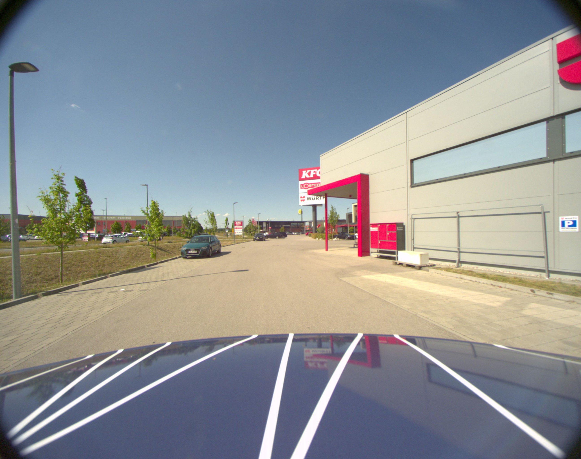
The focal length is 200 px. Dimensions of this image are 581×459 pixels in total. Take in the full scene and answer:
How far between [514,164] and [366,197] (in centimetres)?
536

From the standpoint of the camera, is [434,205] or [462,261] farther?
[434,205]

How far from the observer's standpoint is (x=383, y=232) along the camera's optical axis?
9.36 m

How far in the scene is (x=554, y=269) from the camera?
5.57m

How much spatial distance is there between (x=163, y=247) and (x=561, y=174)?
30392 millimetres

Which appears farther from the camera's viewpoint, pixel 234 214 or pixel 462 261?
pixel 234 214

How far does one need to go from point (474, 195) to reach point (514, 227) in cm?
145

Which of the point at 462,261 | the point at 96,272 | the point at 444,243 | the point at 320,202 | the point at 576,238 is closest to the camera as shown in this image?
the point at 576,238

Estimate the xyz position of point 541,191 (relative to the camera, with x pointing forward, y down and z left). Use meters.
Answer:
(5.72, -1.14, -7.01)

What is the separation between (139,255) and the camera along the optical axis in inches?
783

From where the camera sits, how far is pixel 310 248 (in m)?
17.5

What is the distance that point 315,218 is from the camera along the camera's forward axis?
58780 millimetres

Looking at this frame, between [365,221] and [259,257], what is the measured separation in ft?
21.9

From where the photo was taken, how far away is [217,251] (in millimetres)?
14938

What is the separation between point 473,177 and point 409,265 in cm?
364

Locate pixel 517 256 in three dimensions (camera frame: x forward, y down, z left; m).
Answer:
(6.15, 0.76, -6.81)

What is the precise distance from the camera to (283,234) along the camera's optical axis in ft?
182

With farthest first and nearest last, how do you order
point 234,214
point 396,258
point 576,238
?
point 234,214, point 396,258, point 576,238

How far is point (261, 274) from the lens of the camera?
7.77m

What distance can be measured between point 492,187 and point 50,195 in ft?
60.5

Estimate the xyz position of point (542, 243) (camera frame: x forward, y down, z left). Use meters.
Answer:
(5.70, 0.33, -7.00)

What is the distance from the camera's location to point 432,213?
8129 mm

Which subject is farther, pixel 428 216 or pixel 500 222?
pixel 428 216
